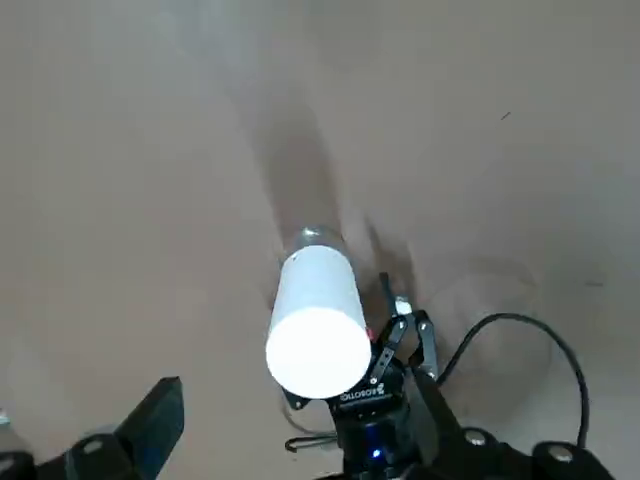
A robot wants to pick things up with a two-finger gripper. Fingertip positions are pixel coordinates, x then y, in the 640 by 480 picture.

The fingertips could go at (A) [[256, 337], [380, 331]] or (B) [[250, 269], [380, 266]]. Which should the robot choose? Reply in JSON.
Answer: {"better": "A", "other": "slips"}

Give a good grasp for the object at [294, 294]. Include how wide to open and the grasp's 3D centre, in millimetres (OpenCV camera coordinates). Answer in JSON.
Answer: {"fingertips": [[254, 330], [381, 326]], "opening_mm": 80, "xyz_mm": [-2, 55, 244]}

